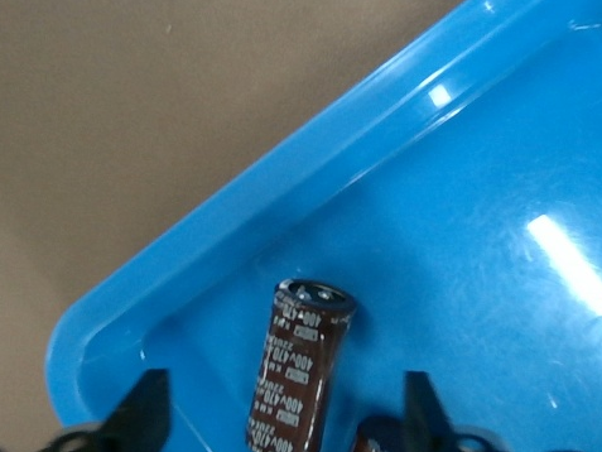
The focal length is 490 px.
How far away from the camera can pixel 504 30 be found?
0.14 metres

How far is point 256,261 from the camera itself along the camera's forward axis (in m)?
0.19

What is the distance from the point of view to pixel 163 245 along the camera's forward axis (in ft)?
0.55

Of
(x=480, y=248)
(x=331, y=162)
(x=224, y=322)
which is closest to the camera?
(x=331, y=162)

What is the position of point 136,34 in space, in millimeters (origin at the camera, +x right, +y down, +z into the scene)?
(-64, -75, 192)

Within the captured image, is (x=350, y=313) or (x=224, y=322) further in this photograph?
(x=224, y=322)

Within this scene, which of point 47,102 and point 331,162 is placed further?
point 47,102

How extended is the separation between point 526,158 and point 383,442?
0.11m

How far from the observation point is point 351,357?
7.54 inches

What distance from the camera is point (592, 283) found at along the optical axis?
0.17 metres

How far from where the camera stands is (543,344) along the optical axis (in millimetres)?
176

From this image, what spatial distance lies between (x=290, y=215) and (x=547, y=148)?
9.2 centimetres

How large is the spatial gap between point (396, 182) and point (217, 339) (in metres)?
0.10

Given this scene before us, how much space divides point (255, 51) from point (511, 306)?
0.13 meters

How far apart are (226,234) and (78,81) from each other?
97 millimetres

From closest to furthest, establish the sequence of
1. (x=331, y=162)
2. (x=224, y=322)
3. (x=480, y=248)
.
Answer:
(x=331, y=162), (x=480, y=248), (x=224, y=322)

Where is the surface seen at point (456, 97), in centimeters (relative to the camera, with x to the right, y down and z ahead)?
(5.3, -4.4, 16.4)

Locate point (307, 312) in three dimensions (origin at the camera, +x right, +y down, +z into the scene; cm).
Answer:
(0.2, 2.8, 16.0)

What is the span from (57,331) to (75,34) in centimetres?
11.6

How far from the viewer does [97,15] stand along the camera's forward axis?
0.19 m

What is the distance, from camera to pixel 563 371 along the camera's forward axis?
0.18 metres

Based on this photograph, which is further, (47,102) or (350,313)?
(47,102)

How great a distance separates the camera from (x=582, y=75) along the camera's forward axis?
160 mm
